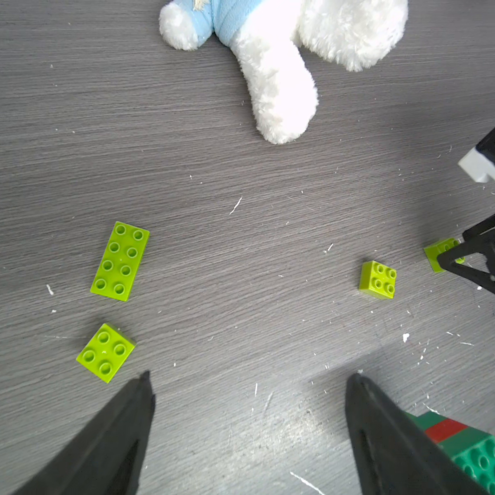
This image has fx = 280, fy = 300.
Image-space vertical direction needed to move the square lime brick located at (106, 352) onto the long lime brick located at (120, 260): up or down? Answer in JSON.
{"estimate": "up"}
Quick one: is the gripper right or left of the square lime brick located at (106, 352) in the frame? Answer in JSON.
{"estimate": "right"}
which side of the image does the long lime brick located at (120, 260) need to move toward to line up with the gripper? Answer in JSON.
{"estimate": "right"}
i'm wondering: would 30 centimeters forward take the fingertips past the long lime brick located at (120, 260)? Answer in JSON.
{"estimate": true}
